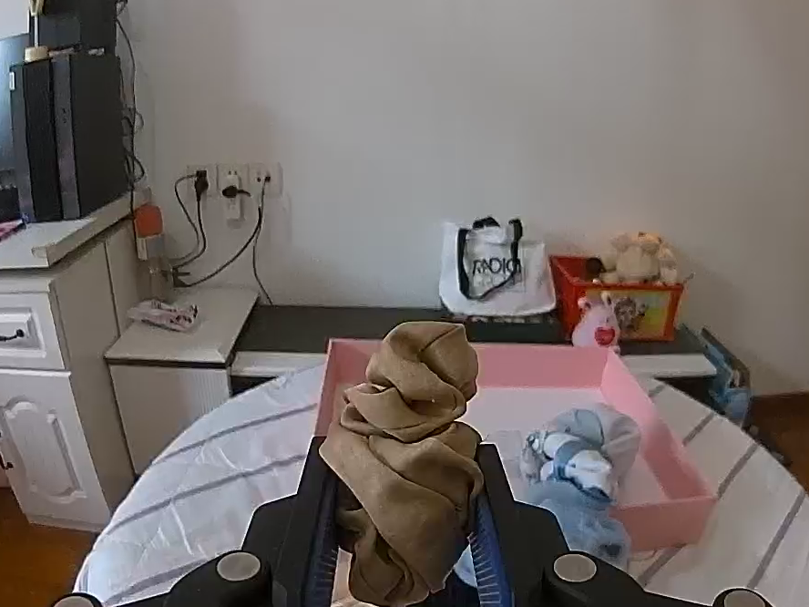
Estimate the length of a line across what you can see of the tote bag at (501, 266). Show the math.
Actual size ≈ 29.1 cm
Edge pixels: (441, 266), (548, 266)
Size in the image = 548 − 441 = 107 px
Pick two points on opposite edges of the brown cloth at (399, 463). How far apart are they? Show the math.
Actual size ≈ 2.6 cm
Edge pixels: (330, 466), (475, 461)
Size in the image = √((475 − 330)² + (466 − 461)²) = 145 px
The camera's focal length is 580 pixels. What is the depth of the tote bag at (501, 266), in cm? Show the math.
Depth = focal length × actual size / size in the image = 580 × 29.1 / 107 = 157.7 cm
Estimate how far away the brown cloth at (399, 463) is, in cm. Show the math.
Depth = focal length × actual size / size in the image = 580 × 2.6 / 145 = 10.4 cm
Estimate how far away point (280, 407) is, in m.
0.570
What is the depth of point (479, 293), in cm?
156.6
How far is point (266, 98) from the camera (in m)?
1.439
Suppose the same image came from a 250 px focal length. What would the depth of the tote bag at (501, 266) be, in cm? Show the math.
Depth = focal length × actual size / size in the image = 250 × 29.1 / 107 = 68.0 cm
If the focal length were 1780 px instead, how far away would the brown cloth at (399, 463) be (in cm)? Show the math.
Depth = focal length × actual size / size in the image = 1780 × 2.6 / 145 = 31.9 cm
